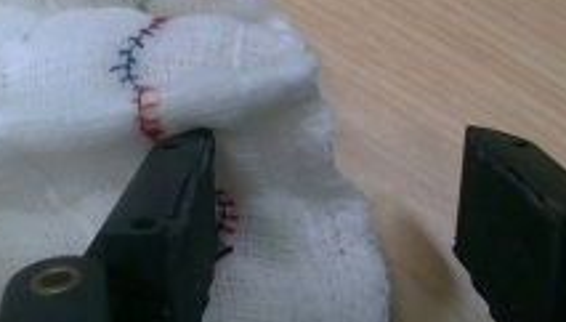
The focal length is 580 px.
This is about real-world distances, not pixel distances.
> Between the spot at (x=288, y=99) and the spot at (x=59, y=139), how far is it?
around 38mm
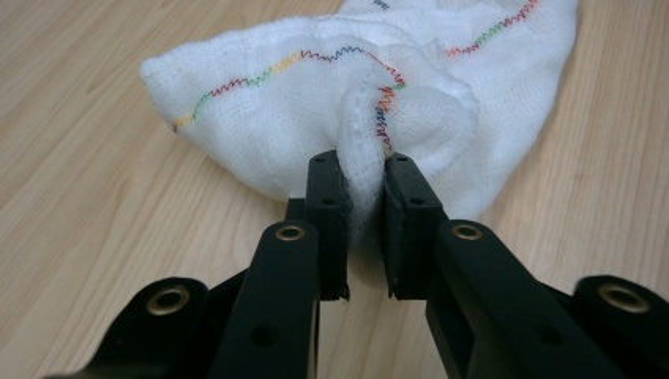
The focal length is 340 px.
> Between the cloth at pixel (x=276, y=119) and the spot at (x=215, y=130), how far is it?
around 26mm
